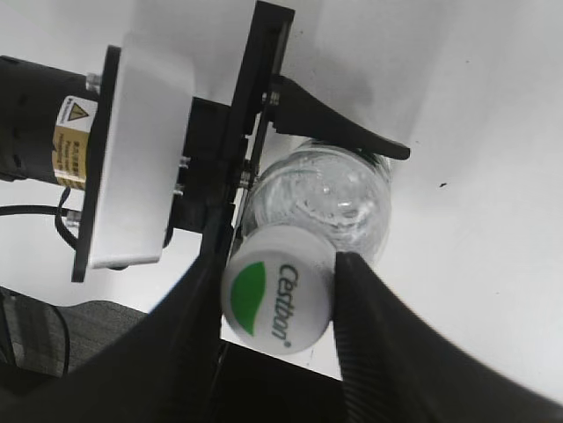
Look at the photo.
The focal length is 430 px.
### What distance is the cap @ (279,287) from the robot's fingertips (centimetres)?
Around 1.5 centimetres.

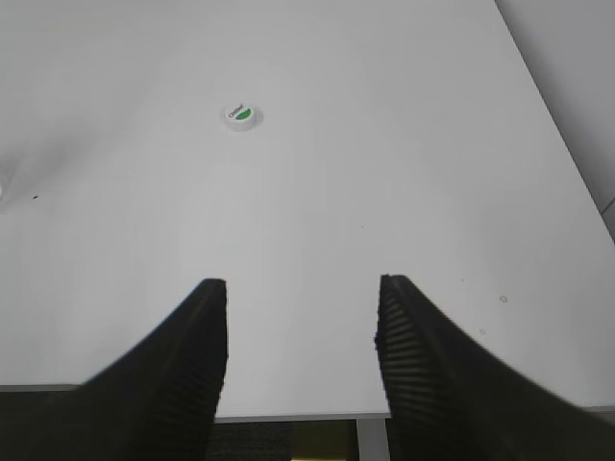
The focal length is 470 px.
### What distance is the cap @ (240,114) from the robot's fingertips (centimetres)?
Around 37.5 centimetres.

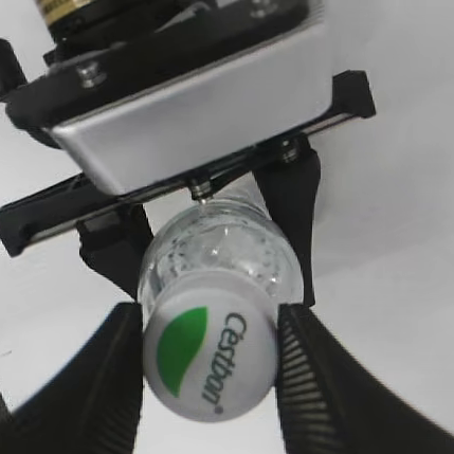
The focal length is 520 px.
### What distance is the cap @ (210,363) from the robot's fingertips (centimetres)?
Around 1.5 centimetres.

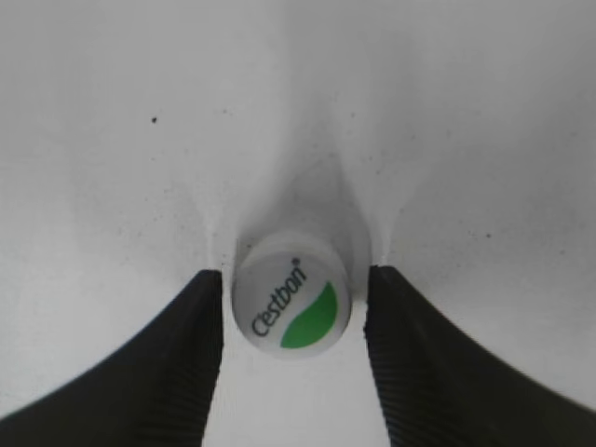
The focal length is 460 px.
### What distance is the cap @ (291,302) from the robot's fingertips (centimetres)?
Around 1.0 centimetres.

